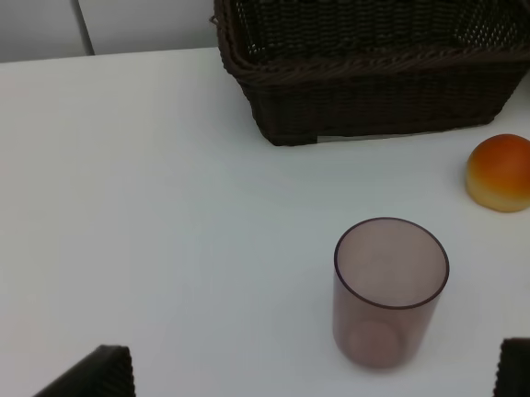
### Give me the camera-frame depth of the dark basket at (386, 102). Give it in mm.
501

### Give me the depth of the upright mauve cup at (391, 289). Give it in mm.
394

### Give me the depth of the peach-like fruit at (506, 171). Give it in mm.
457

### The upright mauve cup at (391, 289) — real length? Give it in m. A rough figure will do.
0.10

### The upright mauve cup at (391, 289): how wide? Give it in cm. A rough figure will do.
6

